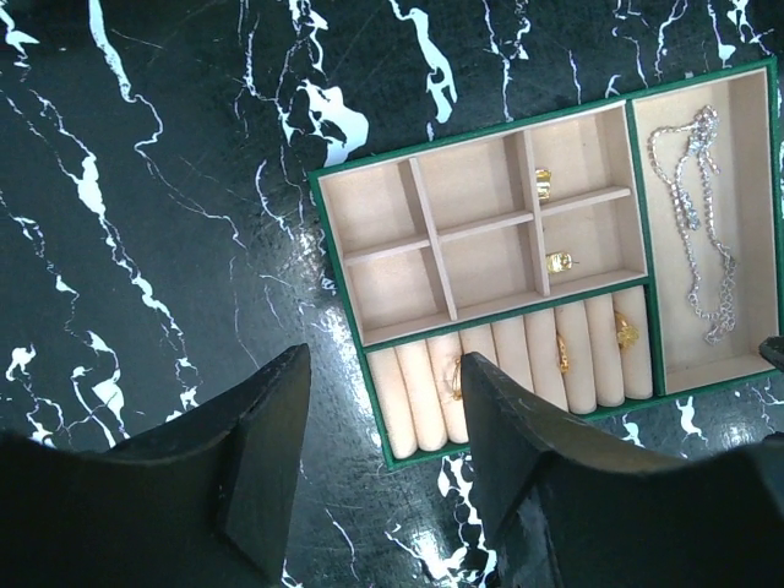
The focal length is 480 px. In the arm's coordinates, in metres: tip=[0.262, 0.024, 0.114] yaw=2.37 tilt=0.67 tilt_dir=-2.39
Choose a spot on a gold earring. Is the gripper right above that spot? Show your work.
Gold earring: at (627, 331)
Where the gripper would land: (381, 298)
Error right in the picture ≈ 0.121 m
Error up in the picture ≈ -0.012 m
Picture right, in the arm's axes = (cos(yaw), sin(yaw)) = (cos(2.37), sin(2.37)) = (-0.717, 0.697)
Picture up, in the arm's axes = (-sin(yaw), cos(yaw)) = (-0.697, -0.717)
Move = error right * picture right + error up * picture up = 0.121 * (-0.717, 0.697) + (-0.012) * (-0.697, -0.717) = (-0.078, 0.093) m
New position = tip + move = (0.262, 0.024) + (-0.078, 0.093) = (0.184, 0.117) m
Length of the move = sqrt((-0.078)^2 + 0.093^2) = 0.121 m
Lined up (within 0.02 m)? 0.121 >= 0.02, so no
